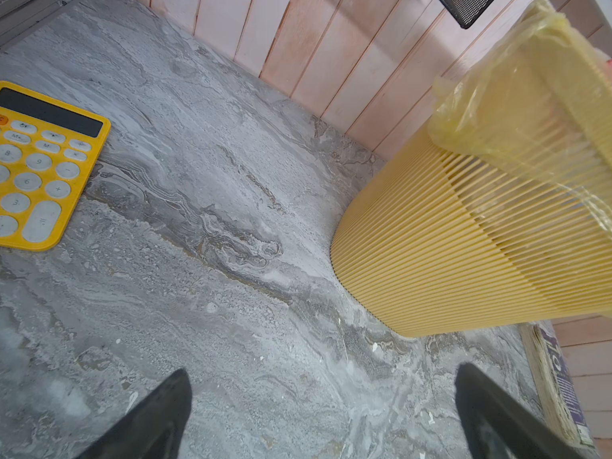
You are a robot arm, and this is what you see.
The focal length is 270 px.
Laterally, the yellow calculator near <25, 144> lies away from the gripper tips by 25.6 cm to the left.
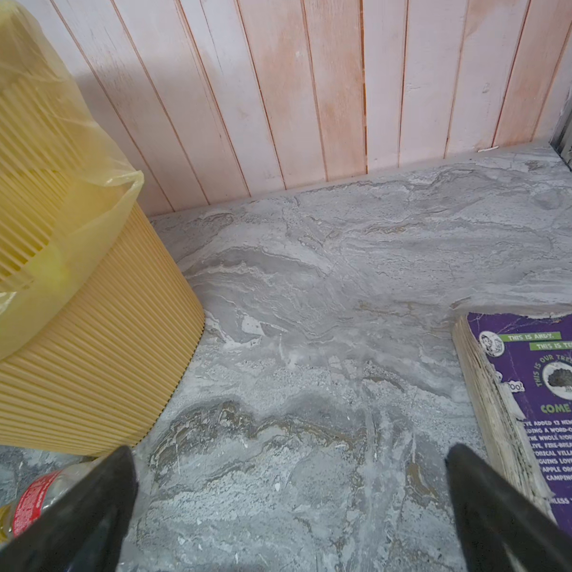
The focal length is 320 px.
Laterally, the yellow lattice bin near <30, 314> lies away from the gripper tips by 14.9 cm to the left.
